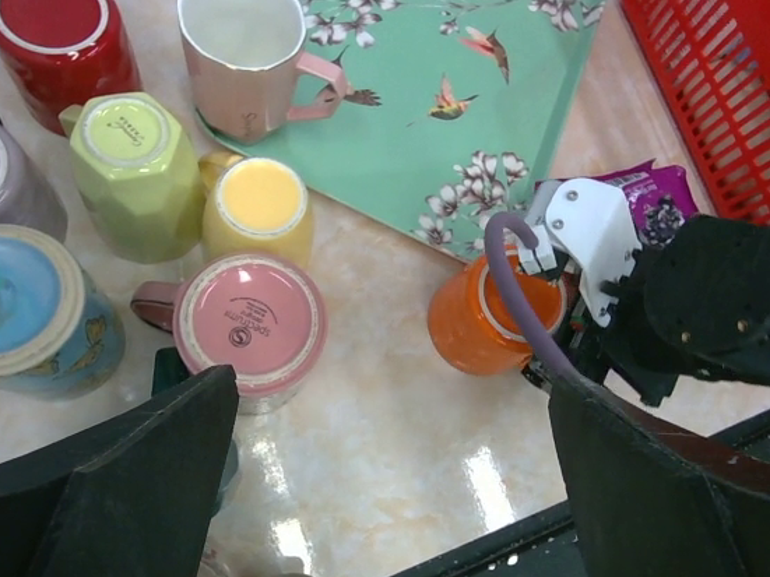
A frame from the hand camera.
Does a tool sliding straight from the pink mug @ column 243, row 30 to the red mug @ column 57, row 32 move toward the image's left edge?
yes
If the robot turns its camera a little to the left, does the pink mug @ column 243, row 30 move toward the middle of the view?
yes
